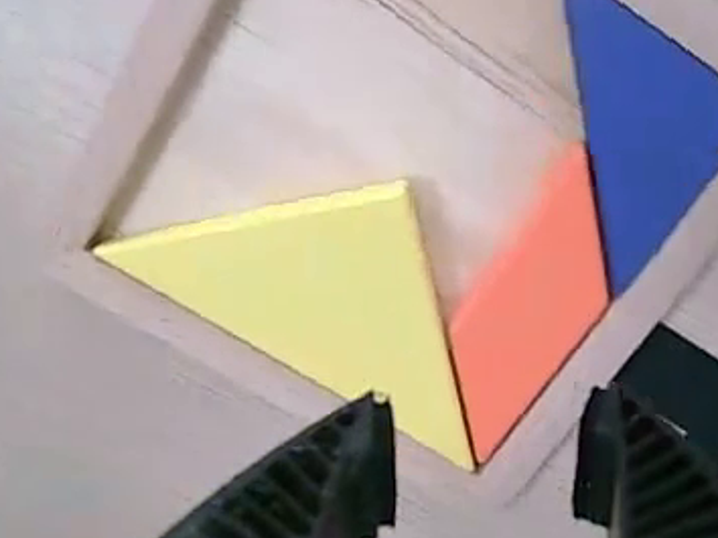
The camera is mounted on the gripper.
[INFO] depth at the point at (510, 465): 22 cm
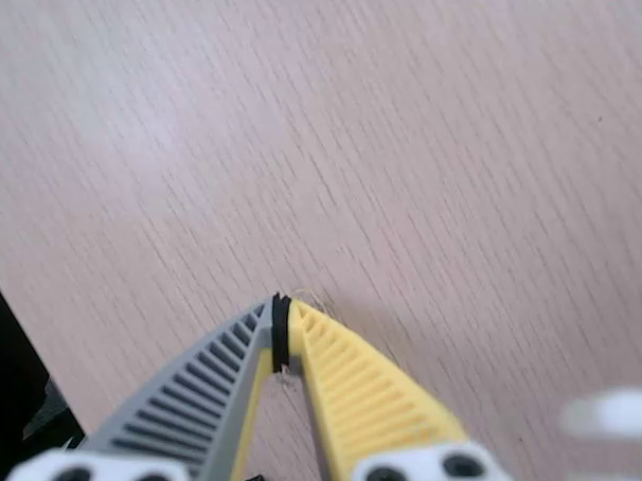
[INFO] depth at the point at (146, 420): 8 cm
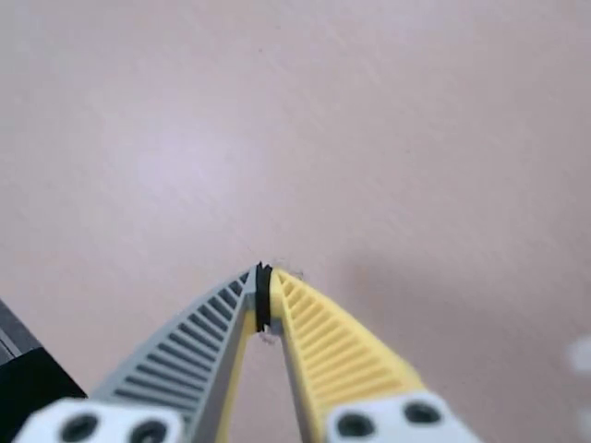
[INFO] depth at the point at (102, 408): 7 cm
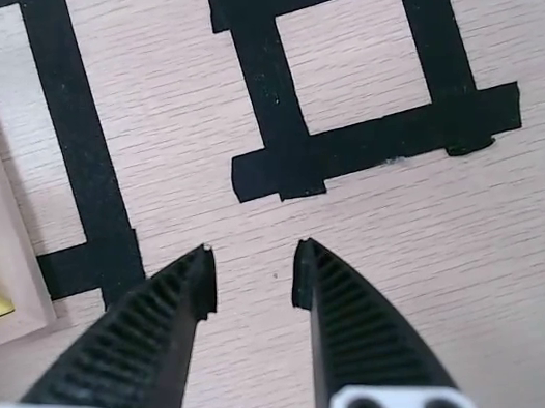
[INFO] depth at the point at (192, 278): 12 cm
